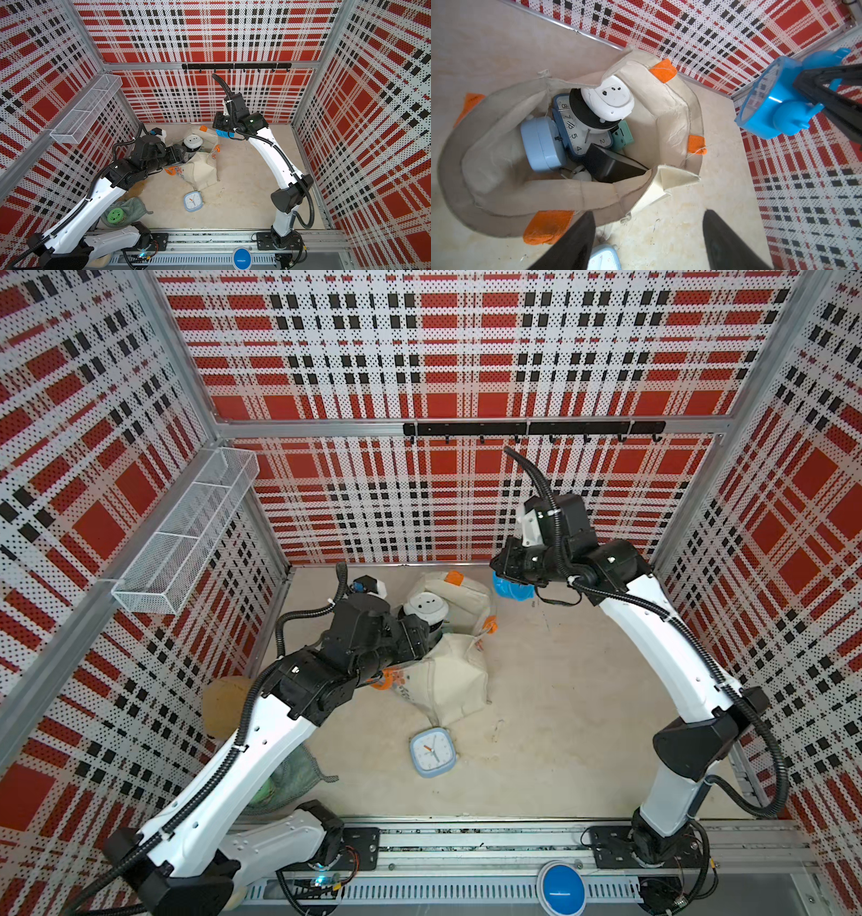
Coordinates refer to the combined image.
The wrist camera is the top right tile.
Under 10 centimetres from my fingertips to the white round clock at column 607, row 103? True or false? False
